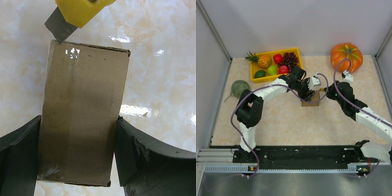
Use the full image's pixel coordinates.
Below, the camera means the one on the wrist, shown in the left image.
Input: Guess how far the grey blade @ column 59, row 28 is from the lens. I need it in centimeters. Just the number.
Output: 9.9
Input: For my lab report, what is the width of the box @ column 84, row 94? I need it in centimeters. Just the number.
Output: 5.6
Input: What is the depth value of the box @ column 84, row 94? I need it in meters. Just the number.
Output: 0.117
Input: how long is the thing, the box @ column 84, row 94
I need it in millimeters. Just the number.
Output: 107
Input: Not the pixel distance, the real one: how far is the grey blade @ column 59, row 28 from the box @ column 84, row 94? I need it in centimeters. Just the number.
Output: 4.8
